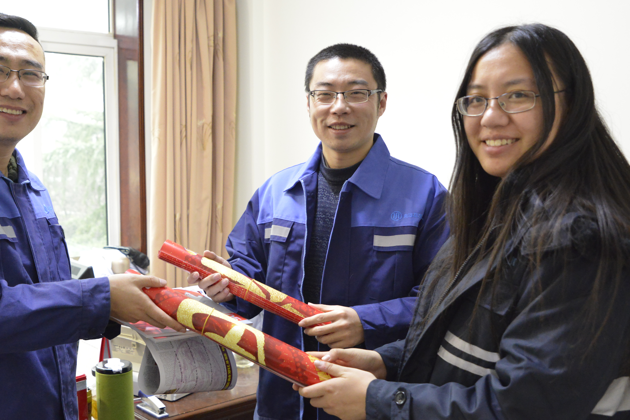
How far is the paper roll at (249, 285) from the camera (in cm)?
128.0
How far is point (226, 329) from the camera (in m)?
1.03
